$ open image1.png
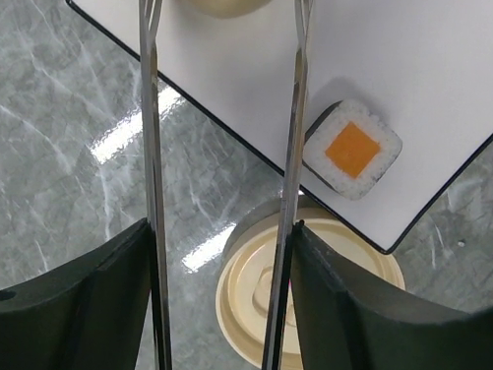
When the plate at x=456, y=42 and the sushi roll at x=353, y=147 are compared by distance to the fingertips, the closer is the sushi roll.
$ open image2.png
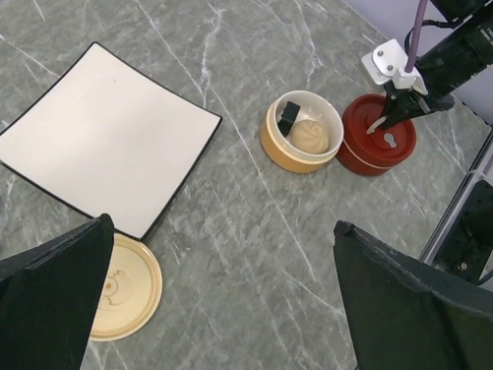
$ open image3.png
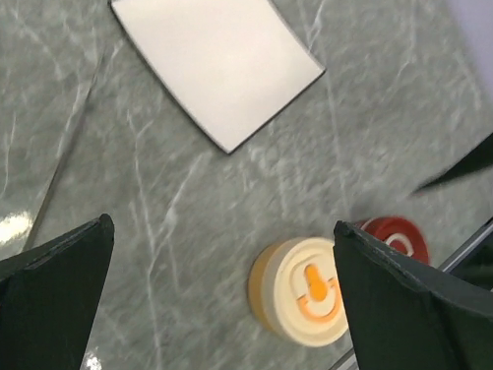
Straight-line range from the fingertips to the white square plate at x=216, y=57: 37 cm.
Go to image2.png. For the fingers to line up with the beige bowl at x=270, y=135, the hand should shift 5 cm to the right.
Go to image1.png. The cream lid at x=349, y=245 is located 11 cm from the end effector's fingertips.
